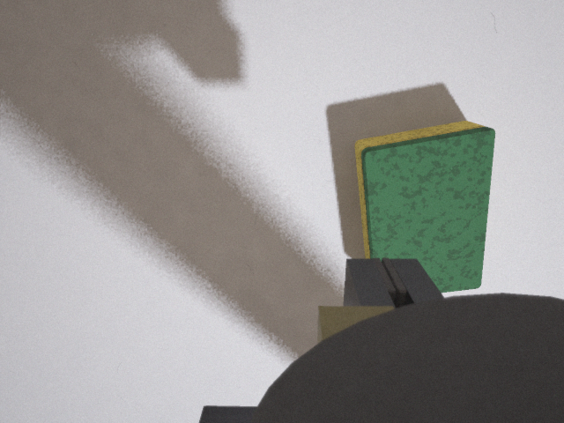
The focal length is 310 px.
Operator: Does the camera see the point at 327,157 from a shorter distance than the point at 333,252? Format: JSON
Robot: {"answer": true}
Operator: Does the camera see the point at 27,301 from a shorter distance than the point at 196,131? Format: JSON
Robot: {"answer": false}
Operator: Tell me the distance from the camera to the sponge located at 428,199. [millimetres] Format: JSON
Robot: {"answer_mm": 162}
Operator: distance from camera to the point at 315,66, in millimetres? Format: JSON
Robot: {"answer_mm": 161}
